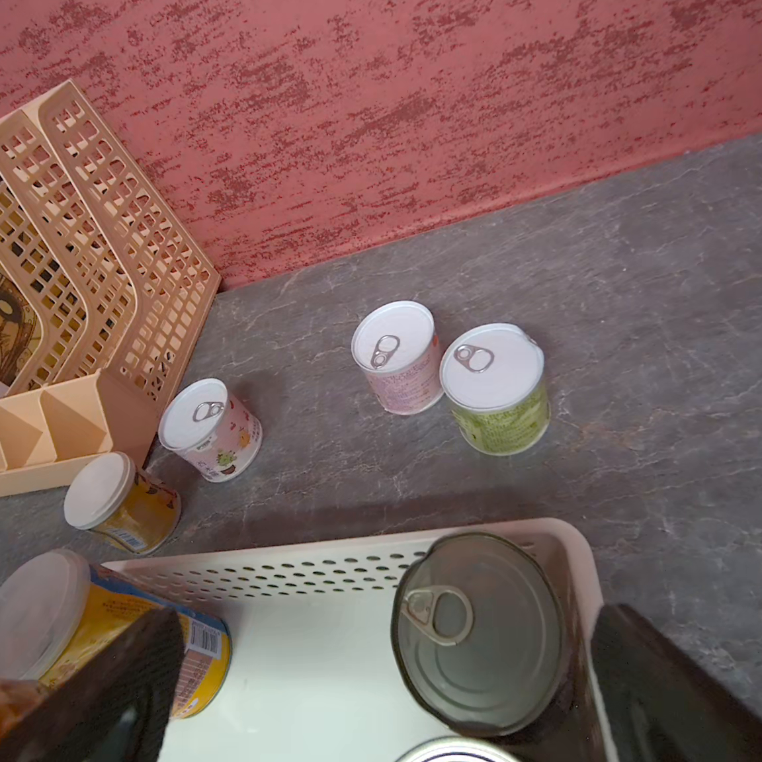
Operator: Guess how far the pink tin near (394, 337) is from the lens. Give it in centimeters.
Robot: Roughly 38.4 cm.
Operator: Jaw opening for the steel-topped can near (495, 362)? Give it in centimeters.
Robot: Maybe 6.7 cm.
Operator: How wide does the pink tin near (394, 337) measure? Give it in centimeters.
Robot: Maybe 6.7 cm.
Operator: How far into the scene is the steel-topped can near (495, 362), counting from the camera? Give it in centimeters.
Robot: 32.9 cm, roughly.
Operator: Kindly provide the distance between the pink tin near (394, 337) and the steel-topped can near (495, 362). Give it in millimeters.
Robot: Looks like 94 mm.
